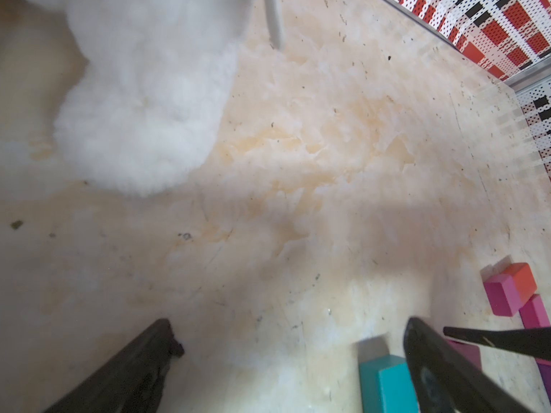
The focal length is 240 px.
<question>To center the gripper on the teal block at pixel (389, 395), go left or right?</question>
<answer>right</answer>
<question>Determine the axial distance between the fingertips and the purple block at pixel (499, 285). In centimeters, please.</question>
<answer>10.9 cm</answer>
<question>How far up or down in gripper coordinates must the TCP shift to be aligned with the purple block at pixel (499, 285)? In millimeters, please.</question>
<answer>down: 91 mm</answer>
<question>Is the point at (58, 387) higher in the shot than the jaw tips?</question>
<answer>no</answer>
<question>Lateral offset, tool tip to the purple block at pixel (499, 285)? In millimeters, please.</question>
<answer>right: 206 mm</answer>
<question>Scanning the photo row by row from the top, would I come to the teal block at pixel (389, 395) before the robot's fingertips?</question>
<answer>no</answer>
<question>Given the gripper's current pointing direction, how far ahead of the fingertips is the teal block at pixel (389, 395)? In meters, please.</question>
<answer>0.008 m</answer>
